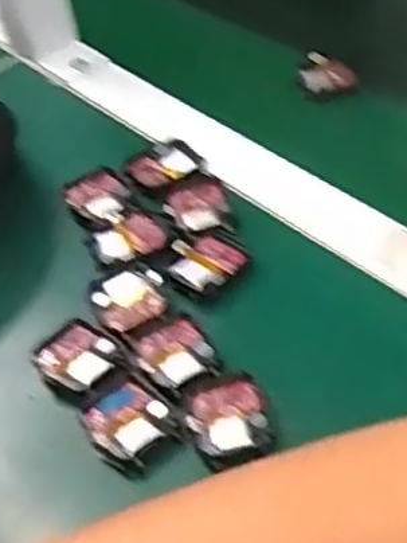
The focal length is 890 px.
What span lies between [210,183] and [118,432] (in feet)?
0.590

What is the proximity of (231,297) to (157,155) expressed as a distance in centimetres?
12.9

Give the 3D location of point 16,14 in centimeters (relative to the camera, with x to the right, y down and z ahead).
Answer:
(-13.4, -18.5, 64.4)

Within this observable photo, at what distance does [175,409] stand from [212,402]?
0.018 metres

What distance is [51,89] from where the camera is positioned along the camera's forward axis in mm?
676

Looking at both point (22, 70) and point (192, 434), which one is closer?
point (192, 434)

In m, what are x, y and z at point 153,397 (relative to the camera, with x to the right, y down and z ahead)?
(-0.024, 0.061, 0.440)

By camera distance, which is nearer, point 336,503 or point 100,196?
point 336,503

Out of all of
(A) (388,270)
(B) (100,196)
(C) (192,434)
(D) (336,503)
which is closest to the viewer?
(D) (336,503)

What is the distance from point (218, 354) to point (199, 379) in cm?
1.6

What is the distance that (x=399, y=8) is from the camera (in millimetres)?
981

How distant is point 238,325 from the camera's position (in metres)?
0.465

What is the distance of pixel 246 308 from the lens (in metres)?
0.474

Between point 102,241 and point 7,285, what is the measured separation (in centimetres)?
5.9

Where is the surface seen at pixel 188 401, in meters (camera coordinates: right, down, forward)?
(-0.007, 0.063, 0.438)

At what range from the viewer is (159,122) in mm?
605

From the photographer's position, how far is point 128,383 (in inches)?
17.62

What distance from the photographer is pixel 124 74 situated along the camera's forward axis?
65.3 centimetres

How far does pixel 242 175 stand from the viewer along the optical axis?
1.785 ft

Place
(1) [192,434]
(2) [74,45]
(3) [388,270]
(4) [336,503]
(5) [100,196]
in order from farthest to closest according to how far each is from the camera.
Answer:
(2) [74,45] > (5) [100,196] > (3) [388,270] > (1) [192,434] > (4) [336,503]

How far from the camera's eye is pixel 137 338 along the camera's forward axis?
1.537 ft

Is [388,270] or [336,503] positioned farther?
[388,270]

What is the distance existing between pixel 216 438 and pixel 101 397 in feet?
0.205
